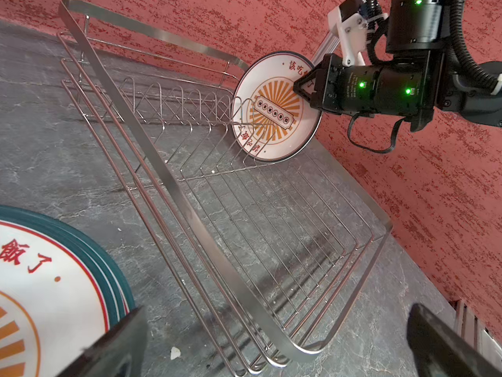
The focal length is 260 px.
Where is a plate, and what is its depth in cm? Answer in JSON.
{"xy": [276, 120], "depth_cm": 46.5}
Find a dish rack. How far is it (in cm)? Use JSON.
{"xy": [269, 241], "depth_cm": 38.3}
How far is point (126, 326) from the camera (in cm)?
8.3
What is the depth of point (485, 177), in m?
0.622
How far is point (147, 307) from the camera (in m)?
0.232
